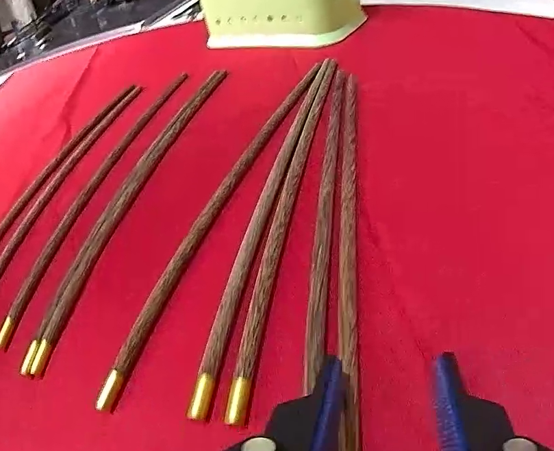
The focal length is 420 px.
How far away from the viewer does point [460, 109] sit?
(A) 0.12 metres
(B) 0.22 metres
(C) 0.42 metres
B
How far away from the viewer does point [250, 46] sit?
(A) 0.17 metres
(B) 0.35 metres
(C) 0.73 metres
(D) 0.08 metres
B
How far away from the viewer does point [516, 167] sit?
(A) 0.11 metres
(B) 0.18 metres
B
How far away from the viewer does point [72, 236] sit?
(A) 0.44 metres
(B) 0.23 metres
B
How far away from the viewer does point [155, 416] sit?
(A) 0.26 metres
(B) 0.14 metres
B
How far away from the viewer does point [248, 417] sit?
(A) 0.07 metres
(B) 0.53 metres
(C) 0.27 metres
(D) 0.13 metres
D
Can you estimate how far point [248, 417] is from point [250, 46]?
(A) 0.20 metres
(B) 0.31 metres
B
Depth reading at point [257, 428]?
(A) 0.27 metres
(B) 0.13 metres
B
